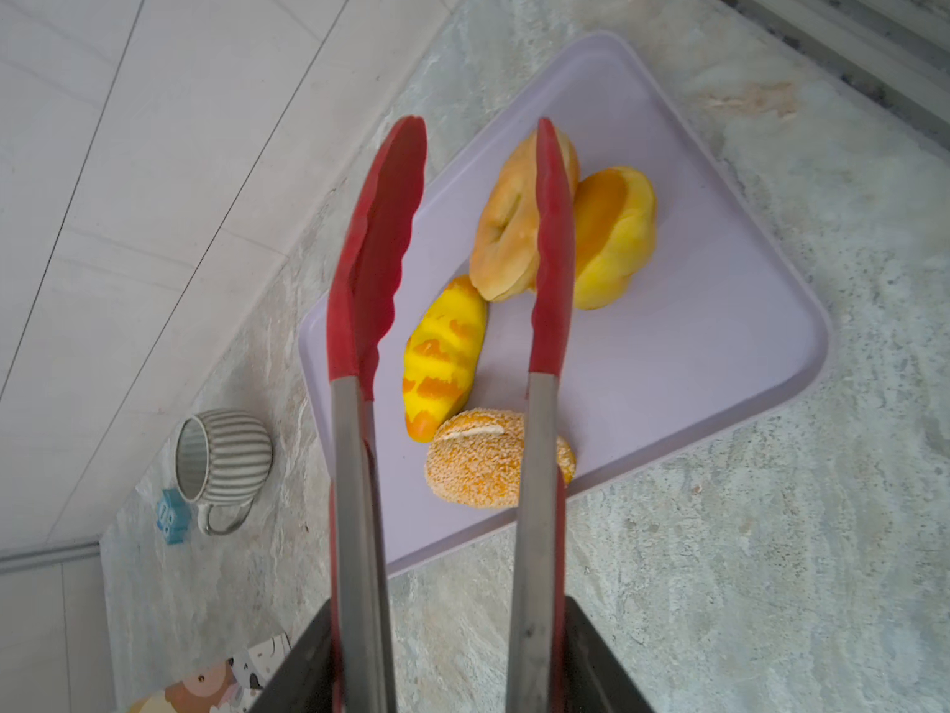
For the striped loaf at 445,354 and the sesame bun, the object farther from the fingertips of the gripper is the striped loaf.
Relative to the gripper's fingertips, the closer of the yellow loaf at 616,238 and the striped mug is the yellow loaf.
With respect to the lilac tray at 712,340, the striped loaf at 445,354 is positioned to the left in the frame.
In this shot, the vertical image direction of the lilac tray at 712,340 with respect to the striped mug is up.
